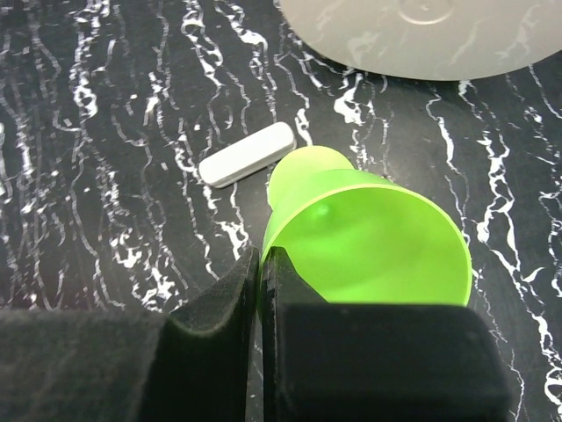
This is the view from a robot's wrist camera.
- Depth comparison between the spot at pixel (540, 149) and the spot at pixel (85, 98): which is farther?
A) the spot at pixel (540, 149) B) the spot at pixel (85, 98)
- B
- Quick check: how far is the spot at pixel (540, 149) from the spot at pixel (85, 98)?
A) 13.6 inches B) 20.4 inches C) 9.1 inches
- B
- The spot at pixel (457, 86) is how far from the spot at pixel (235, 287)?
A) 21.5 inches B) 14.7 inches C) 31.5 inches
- B
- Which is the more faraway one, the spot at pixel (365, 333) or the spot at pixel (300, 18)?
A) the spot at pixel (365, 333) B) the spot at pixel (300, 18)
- B
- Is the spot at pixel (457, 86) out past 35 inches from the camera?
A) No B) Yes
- A
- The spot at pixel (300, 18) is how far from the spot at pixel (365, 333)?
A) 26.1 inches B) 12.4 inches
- B
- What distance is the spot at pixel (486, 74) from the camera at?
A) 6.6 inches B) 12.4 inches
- B
